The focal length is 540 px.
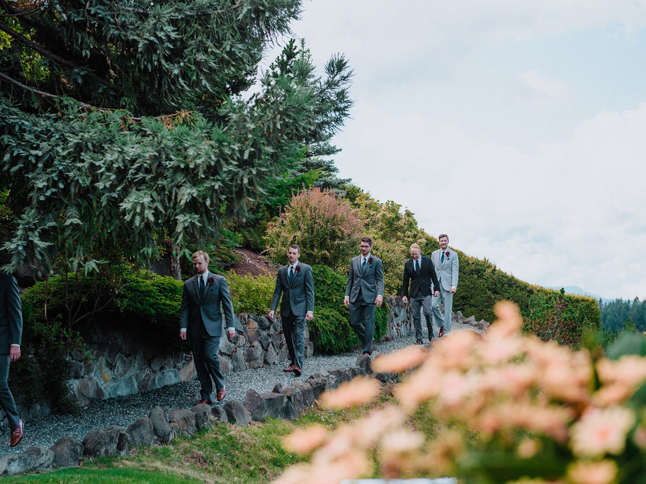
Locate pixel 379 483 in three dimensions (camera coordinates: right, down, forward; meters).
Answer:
(0.14, 0.62, 1.39)

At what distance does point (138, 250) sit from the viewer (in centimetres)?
640

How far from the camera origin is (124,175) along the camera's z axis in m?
5.91

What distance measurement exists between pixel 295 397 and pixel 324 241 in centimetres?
799

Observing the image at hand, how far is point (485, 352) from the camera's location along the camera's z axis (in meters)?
0.75

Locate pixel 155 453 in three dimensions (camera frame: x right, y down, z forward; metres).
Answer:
(-1.71, 2.16, 5.54)

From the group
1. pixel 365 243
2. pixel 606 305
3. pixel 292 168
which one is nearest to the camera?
pixel 365 243

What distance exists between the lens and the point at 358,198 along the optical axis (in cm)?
2113

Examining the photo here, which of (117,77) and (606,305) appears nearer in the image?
(117,77)

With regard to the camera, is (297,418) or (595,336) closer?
(595,336)

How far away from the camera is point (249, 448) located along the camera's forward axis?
5951 mm

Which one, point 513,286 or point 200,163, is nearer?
point 200,163

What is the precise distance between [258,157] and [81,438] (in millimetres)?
3856

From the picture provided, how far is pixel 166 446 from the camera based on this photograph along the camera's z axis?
18.7 feet

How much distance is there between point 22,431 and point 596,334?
6.93 metres

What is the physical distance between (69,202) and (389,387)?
565 cm

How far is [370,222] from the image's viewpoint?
1955 cm

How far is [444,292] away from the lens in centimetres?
1253

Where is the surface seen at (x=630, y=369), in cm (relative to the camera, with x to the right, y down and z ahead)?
(37, 15, 66)

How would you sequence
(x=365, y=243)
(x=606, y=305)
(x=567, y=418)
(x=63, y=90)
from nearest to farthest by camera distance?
(x=567, y=418), (x=63, y=90), (x=365, y=243), (x=606, y=305)

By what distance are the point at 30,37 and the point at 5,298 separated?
3.95 meters

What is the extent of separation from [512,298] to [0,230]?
1550 cm

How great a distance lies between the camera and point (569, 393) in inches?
27.3
